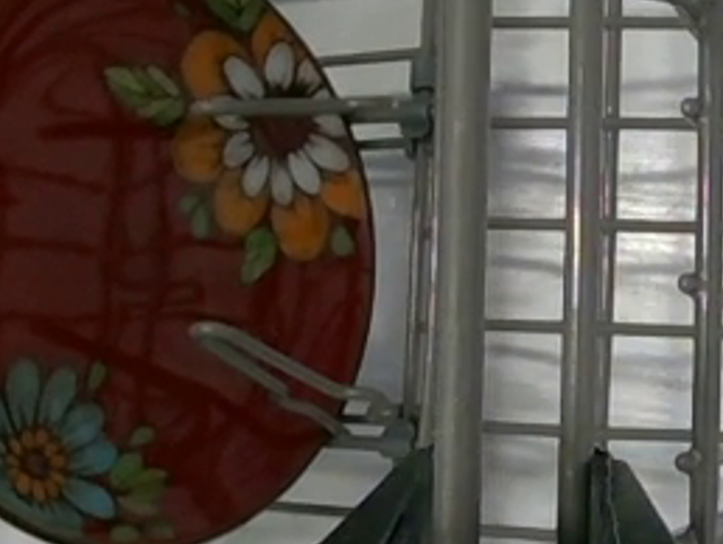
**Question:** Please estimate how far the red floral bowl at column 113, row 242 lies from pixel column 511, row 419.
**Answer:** 136 millimetres

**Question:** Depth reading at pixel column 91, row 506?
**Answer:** 282 millimetres

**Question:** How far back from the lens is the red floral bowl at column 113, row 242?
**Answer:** 294 millimetres

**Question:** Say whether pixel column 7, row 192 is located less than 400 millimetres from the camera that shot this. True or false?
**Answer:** true

